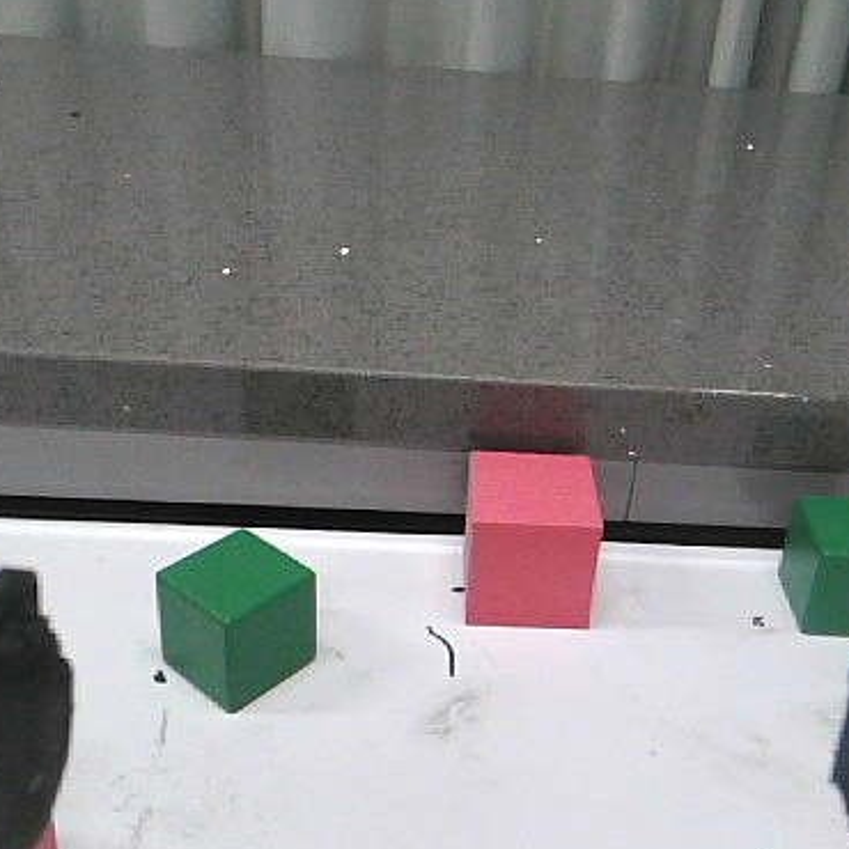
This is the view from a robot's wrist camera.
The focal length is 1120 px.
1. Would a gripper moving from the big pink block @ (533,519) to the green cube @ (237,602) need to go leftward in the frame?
yes
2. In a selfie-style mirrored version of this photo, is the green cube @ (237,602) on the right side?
yes
